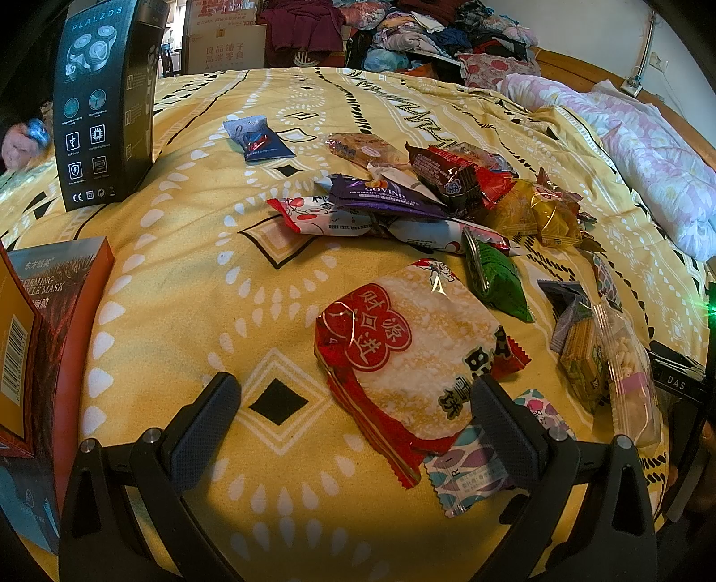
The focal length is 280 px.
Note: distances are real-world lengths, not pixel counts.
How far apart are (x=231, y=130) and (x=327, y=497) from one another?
11.62 inches

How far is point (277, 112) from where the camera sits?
320 millimetres

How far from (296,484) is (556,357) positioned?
0.159 m

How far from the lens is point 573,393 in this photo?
0.120 metres

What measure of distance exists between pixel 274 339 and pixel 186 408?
4.9 cm

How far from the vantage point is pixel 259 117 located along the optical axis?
22.7cm

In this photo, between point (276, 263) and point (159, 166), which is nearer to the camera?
point (276, 263)

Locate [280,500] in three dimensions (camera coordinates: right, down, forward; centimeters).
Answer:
(-2.6, 6.9, 7.3)

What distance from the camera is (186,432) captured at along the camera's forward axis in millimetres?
63

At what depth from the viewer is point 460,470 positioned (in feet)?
0.285

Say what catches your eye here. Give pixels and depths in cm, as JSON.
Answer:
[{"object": "yellow bedspread", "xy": [188, 250], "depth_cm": 12.9}, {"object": "red-and-white rice cracker pack", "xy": [411, 353], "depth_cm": 10.2}]

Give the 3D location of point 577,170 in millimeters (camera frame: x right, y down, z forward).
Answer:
(504, -291, 426)

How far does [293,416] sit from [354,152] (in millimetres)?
240

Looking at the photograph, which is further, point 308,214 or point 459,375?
point 308,214

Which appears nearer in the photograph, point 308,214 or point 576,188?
point 308,214

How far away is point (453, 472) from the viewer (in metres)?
0.087

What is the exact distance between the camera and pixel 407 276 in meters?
0.123

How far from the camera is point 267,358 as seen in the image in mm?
107
